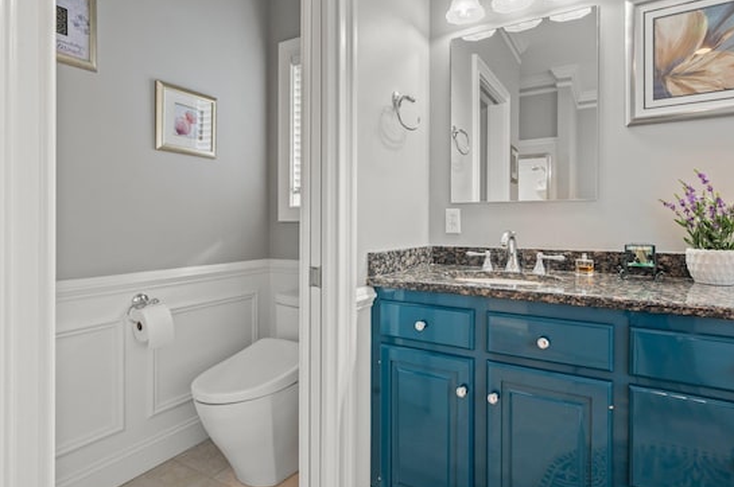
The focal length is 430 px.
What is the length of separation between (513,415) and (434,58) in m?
1.63

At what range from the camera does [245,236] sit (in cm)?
258

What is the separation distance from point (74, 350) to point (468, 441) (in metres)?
1.56

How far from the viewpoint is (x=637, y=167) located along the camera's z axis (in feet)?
5.38

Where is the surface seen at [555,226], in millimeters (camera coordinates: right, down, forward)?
(812, -73, 1823)

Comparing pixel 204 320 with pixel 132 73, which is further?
pixel 204 320

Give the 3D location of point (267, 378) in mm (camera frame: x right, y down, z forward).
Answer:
(-417, 569, 1887)

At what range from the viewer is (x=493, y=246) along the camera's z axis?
77.4 inches

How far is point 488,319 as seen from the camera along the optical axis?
1405 millimetres

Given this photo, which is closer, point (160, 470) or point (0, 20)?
point (0, 20)

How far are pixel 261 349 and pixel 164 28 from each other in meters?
1.63

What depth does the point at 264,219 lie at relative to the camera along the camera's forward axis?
2.70 metres

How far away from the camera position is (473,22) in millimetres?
1952

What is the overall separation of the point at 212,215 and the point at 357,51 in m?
1.28

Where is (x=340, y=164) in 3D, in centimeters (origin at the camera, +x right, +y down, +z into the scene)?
(-9, -27, 146)

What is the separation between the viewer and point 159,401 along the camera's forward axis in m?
2.15

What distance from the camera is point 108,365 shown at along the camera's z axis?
1.94 metres

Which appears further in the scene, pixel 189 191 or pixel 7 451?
pixel 189 191

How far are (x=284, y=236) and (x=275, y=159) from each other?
0.47m

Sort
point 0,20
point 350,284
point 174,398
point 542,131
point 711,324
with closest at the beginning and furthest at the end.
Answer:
1. point 0,20
2. point 711,324
3. point 350,284
4. point 542,131
5. point 174,398

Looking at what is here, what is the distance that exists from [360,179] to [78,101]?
120cm

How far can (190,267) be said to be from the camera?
2283mm

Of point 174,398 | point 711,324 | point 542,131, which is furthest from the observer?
point 174,398
